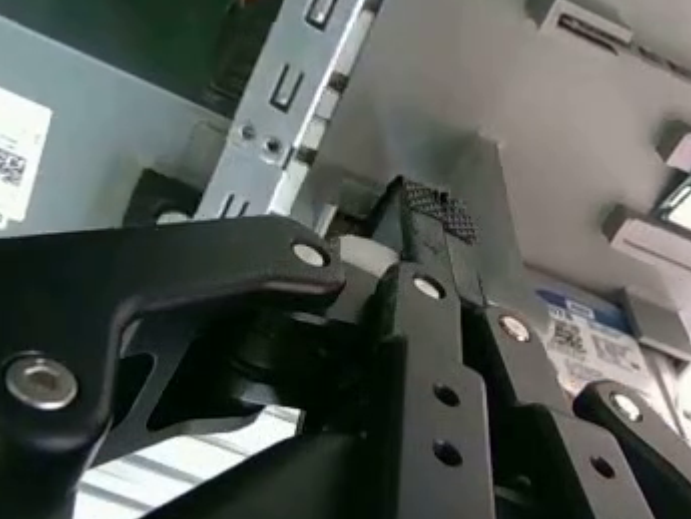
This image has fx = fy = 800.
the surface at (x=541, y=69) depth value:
34.7 cm.
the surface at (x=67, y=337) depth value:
8.1 cm.
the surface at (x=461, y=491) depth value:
8.1 cm.
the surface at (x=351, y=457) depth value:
9.1 cm.
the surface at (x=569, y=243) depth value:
39.0 cm.
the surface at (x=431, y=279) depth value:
13.2 cm.
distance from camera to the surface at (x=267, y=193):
20.4 cm.
